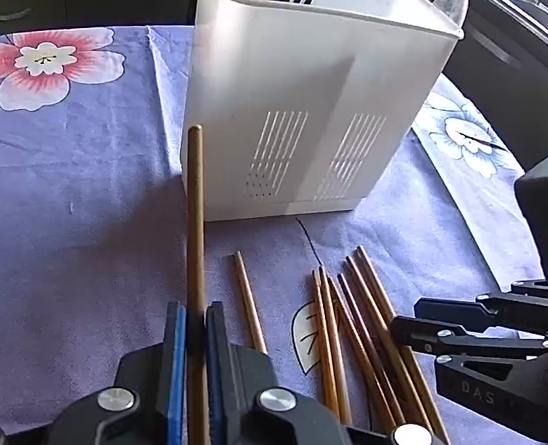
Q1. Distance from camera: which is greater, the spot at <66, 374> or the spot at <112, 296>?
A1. I'd go with the spot at <112, 296>.

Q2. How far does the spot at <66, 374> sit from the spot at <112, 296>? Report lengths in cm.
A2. Looks like 5.4 centimeters.

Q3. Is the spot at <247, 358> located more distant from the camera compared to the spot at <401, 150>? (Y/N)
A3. N.

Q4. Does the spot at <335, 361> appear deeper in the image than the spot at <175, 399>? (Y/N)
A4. Y.

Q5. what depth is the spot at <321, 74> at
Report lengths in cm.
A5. About 20.3 centimeters.

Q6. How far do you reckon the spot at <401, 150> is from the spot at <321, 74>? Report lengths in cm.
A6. Straight line: 21.4 centimeters.

